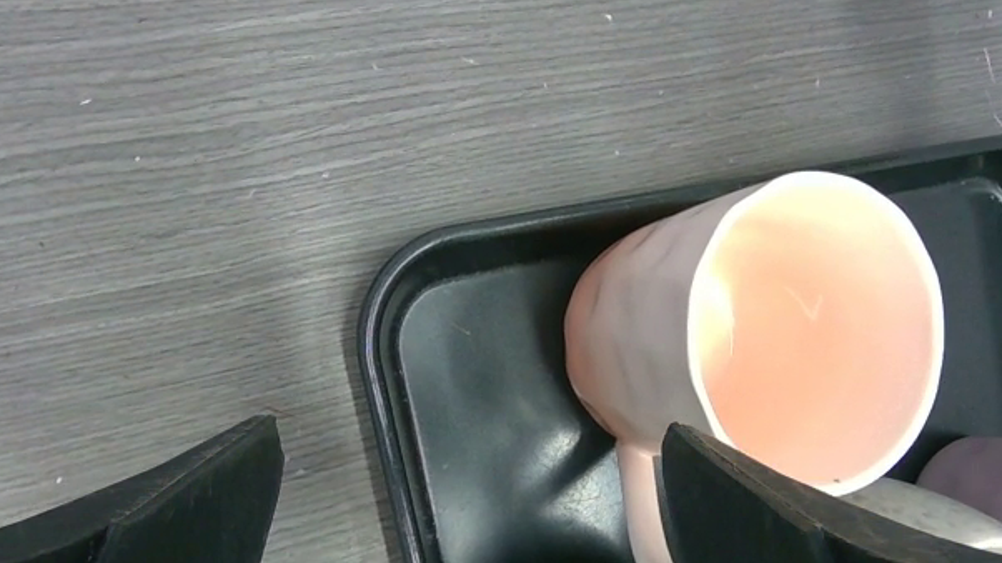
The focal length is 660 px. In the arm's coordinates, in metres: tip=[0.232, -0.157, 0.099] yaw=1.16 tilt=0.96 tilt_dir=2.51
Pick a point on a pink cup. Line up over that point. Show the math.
Pink cup: pixel (813, 323)
Spot straight below the gripper: (400, 416)
Error right in the image ≈ 0.131 m
Error up in the image ≈ 0.033 m
Image right, in the arm's axes = (cos(yaw), sin(yaw)) = (cos(1.16), sin(1.16)) = (0.399, 0.917)
Image up, in the arm's axes = (-sin(yaw), cos(yaw)) = (-0.917, 0.399)
Move = error right × image right + error up × image up = 0.131 × (0.399, 0.917) + 0.033 × (-0.917, 0.399) = (0.022, 0.133) m
Goal = tip + move = (0.232, -0.157) + (0.022, 0.133) = (0.254, -0.024) m
Distance to move = √(0.022² + 0.133²) = 0.135 m
Lined up before moving (within 0.02 m)? 0.135 ≥ 0.02, so no
